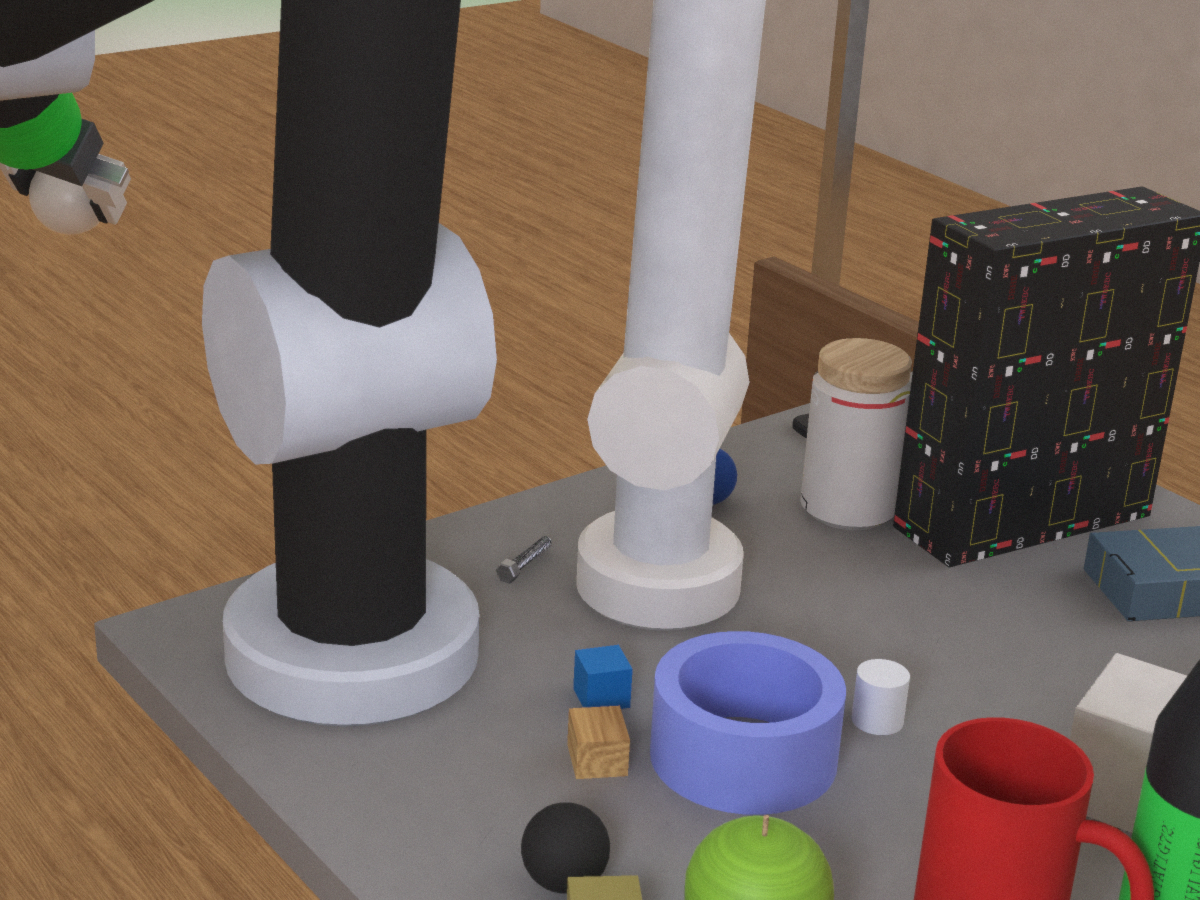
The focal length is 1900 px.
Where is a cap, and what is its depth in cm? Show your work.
Location: (880, 697)
Edges: (875, 734), (885, 660)
Span in pixels = √((885 - 875)² + (734 - 660)²) = 75 px
Actual span ≈ 4.1 cm
Distance = focal length × actual span / span in pixels = 1900 × 4.1 / 75 = 103.9 cm
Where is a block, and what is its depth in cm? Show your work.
Location: (602, 677)
Edges: (602, 706), (603, 647)
Span in pixels = √((603 - 602)² + (706 - 647)²) = 59 px
Actual span ≈ 3.3 cm
Distance = focal length × actual span / span in pixels = 1900 × 3.3 / 59 = 106.3 cm
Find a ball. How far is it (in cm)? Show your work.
Location: (564, 845)
Edges: (525, 866), (603, 825)
Span in pixels = √((603 - 525)² + (866 - 825)²) = 88 px
Actual span ≈ 4.1 cm
Distance = focal length × actual span / span in pixels = 1900 × 4.1 / 88 = 88.5 cm
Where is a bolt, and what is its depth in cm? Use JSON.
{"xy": [515, 565], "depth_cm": 117.1}
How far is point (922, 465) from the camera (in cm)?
121.9
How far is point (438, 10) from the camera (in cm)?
86.9
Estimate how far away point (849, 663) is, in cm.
110.8
